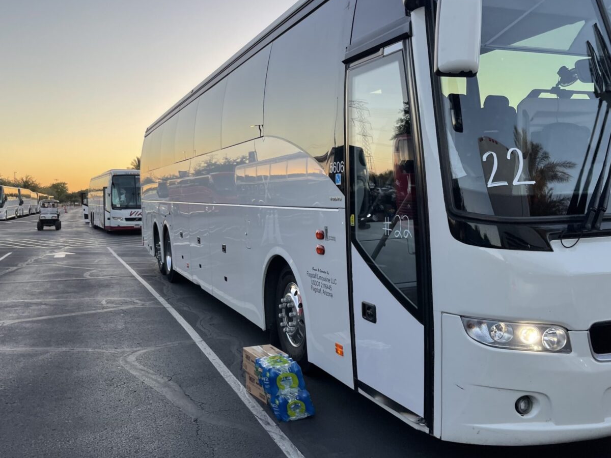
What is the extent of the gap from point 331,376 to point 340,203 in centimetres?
198

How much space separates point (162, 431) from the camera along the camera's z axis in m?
4.49

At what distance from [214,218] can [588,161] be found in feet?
19.0

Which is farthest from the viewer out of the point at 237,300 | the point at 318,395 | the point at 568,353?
the point at 237,300

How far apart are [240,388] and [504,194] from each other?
3261mm

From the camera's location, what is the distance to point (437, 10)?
3178mm

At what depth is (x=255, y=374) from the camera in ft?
16.7

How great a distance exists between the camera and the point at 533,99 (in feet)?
11.3

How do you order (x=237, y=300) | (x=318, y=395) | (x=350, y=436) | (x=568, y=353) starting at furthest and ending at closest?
(x=237, y=300)
(x=318, y=395)
(x=350, y=436)
(x=568, y=353)

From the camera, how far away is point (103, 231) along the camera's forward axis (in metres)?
35.4

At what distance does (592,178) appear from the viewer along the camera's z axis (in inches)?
132

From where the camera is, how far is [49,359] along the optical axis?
6.49 meters

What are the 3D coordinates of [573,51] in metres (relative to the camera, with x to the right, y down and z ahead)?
(1.63, -1.09, 3.56)

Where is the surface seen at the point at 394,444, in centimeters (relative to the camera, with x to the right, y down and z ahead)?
(64, 157, 428)

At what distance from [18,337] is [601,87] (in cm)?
720

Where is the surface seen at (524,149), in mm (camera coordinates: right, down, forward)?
(1245, -451, 3327)

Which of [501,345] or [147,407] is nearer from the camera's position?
[501,345]

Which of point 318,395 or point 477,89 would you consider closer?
point 477,89

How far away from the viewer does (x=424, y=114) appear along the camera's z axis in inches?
137

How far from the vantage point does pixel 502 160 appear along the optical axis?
3.29 meters

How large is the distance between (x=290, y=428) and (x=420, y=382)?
141cm

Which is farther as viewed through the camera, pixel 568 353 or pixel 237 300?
pixel 237 300

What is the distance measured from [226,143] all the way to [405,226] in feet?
15.1
